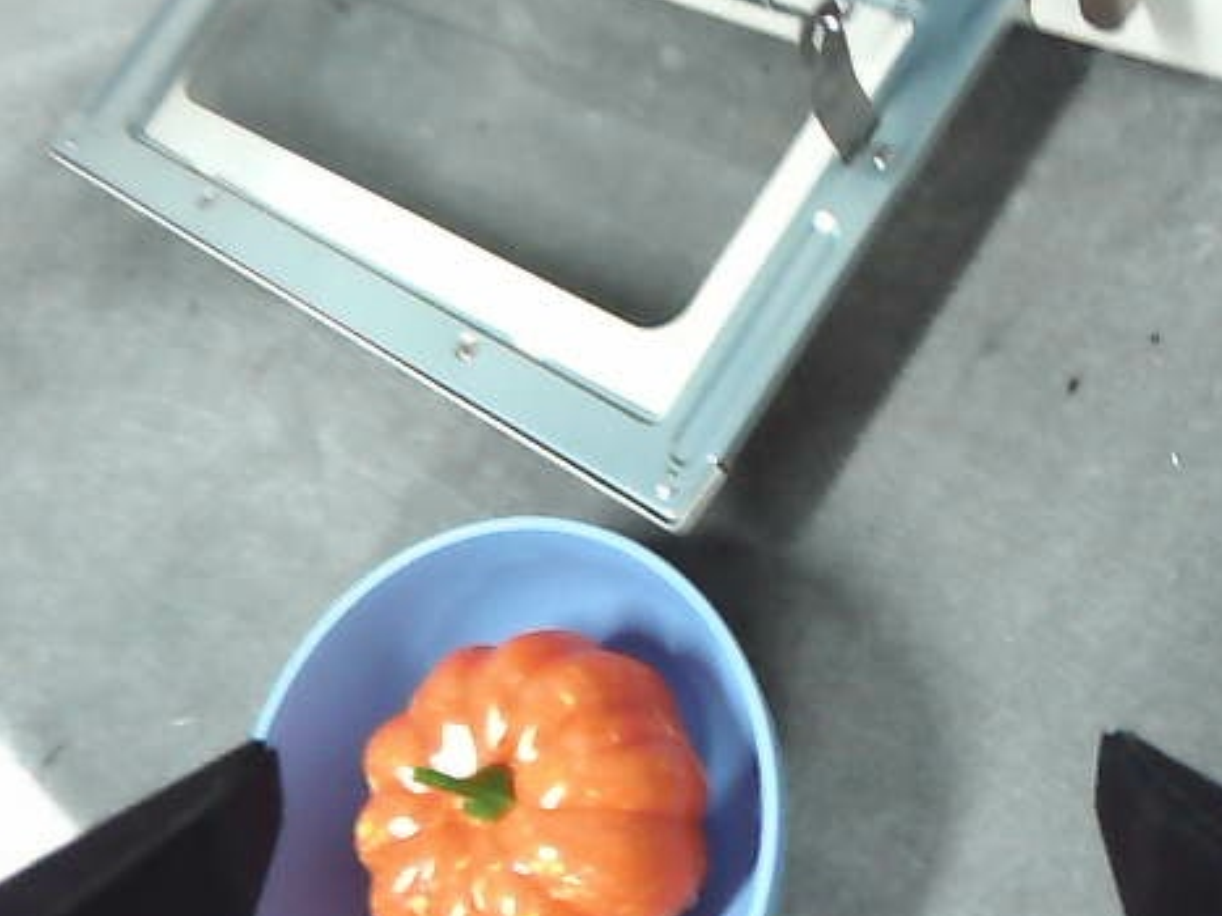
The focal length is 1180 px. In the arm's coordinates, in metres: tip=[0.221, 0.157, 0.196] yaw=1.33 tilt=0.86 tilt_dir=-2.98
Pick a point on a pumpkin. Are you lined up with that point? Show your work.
Pumpkin: pixel (529, 817)
Going straight down, the gripper lands at: (992, 899)
Offset right in the image ≈ -0.084 m
Offset up in the image ≈ 0.013 m
Image right, in the arm's axes = (cos(yaw), sin(yaw)) = (cos(1.33), sin(1.33)) = (0.238, 0.971)
Image up, in the arm's axes = (-sin(yaw), cos(yaw)) = (-0.971, 0.238)
Move = offset right × image right + offset up × image up = -0.084 × (0.238, 0.971) + 0.013 × (-0.971, 0.238) = (-0.033, -0.078) m
Target = tip + move = (0.221, 0.157) + (-0.033, -0.078) = (0.188, 0.079) m
Length of the move = √((-0.033)² + (-0.078)²) = 0.085 m
Lined up (within 0.02 m)? 0.085 ≥ 0.02, so no
